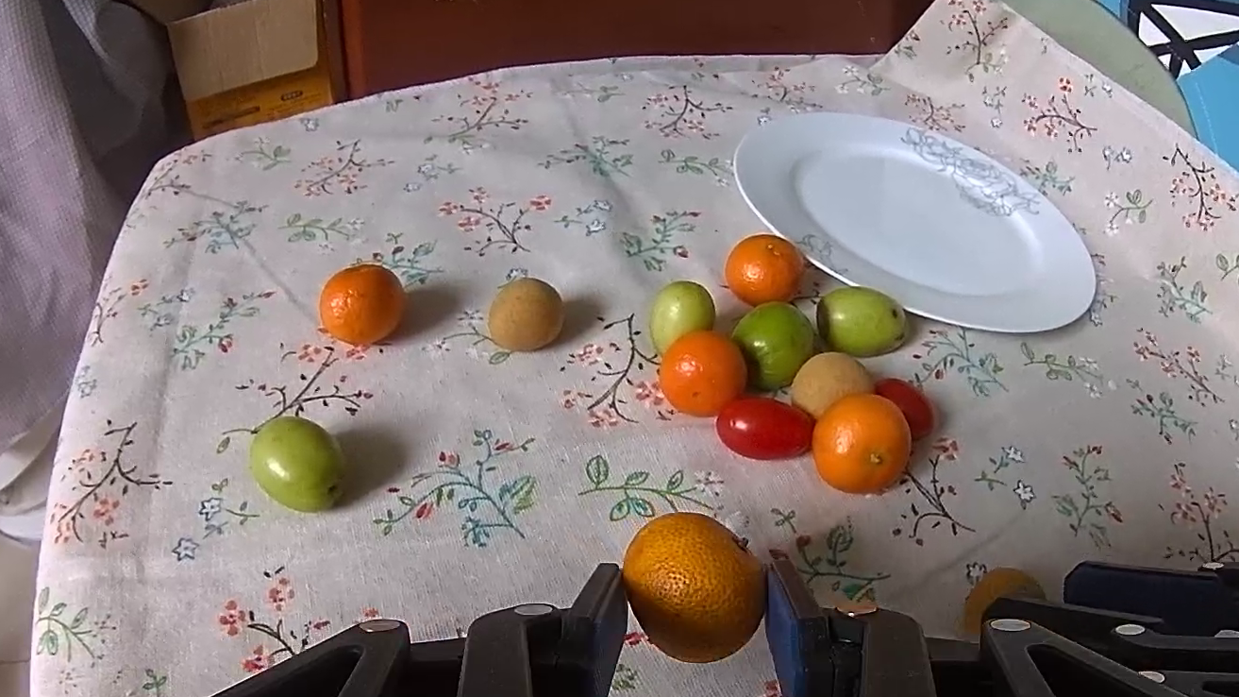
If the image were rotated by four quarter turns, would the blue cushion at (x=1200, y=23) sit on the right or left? Right
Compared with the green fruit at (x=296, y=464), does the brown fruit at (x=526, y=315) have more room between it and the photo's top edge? No
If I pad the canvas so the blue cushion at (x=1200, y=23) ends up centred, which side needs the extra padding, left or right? Right
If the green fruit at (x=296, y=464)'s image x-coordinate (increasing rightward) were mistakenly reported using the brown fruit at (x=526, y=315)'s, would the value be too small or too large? Too large
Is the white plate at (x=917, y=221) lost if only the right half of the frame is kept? No
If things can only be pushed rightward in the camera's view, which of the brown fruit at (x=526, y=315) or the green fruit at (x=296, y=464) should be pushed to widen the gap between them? The brown fruit
